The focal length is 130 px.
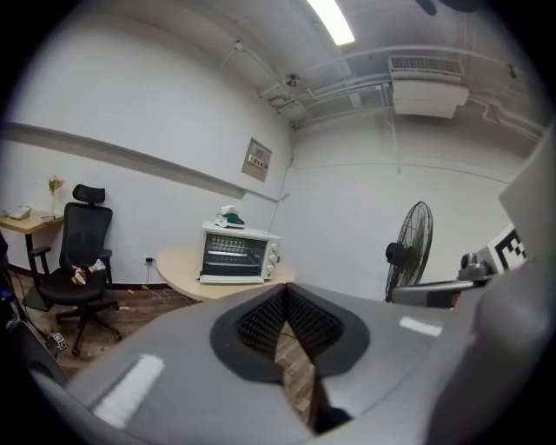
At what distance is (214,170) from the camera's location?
1363 millimetres

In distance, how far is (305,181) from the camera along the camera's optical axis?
6.686 feet

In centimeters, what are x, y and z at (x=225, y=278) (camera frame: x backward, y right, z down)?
(-59.0, -27.2, 28.1)

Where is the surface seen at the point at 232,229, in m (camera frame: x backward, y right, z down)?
(-0.619, -0.236, 0.038)

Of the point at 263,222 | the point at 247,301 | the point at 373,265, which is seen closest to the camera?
the point at 247,301

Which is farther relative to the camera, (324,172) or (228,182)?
(324,172)

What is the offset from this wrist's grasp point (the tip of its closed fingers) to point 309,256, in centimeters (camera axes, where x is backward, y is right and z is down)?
(-167.9, 40.9, 43.9)

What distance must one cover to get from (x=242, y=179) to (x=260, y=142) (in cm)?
65.6

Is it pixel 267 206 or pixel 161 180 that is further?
pixel 267 206

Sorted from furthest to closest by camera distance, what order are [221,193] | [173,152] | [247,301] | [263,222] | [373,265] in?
[263,222]
[221,193]
[373,265]
[173,152]
[247,301]

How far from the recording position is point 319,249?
5.649 feet

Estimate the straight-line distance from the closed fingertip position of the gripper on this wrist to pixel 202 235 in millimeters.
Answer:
533

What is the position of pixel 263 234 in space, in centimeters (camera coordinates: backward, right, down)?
(-71.7, -9.2, 6.7)

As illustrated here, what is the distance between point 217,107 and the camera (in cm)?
118.1

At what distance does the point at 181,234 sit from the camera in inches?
50.64

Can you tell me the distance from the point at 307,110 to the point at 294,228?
2073mm

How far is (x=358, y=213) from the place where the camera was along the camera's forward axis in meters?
1.486

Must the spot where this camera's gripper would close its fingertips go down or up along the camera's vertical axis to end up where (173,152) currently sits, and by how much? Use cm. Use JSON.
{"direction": "up", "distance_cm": 74.6}

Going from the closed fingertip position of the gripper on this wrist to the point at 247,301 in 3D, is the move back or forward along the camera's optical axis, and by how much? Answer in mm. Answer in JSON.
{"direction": "back", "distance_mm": 37}

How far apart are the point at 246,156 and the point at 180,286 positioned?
169.5cm

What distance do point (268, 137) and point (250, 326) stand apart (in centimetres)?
229.6

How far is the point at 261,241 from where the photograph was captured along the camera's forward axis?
69.5 centimetres

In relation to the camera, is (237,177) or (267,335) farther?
(237,177)

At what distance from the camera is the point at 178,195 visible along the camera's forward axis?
3.975 ft

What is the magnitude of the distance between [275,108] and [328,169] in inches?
55.80

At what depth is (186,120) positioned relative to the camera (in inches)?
38.67

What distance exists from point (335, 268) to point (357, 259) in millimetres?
296
